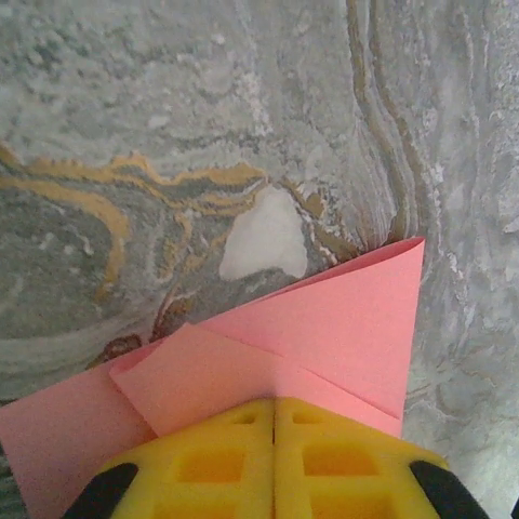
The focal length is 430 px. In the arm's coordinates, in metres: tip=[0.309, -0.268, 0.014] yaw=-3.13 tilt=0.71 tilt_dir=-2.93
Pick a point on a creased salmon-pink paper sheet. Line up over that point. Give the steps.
Creased salmon-pink paper sheet: at (337, 327)
Where the gripper would land: (266, 416)
Offset right in the image ≈ 0.018 m
Offset up in the image ≈ 0.018 m
Image right, in the arm's axes = (cos(yaw), sin(yaw)) = (cos(-3.13), sin(-3.13)) = (-1.000, -0.012)
Image up, in the arm's axes = (-sin(yaw), cos(yaw)) = (0.012, -1.000)
Move = offset right × image right + offset up × image up = 0.018 × (-1.000, -0.012) + 0.018 × (0.012, -1.000) = (-0.018, -0.018) m
Target = tip + move = (0.309, -0.268) + (-0.018, -0.018) = (0.291, -0.286) m
Length of the move = √((-0.018)² + (-0.018)²) = 0.025 m
Lined up before the move (within 0.02 m)? 0.025 ≥ 0.02, so no
